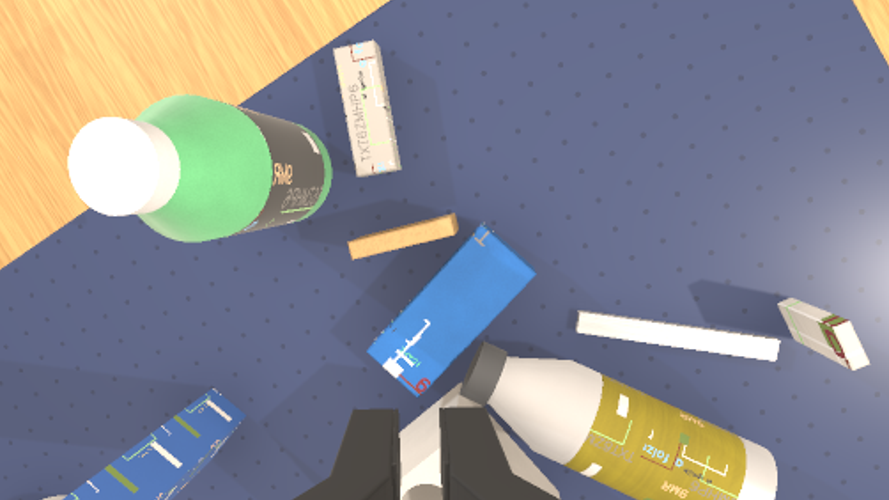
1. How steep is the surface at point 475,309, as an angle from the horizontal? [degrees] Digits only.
0
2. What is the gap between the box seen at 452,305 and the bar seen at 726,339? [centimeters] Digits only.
3.3
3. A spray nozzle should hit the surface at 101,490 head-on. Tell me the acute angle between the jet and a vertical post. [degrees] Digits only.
90
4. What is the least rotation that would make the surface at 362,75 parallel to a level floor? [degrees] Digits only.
0
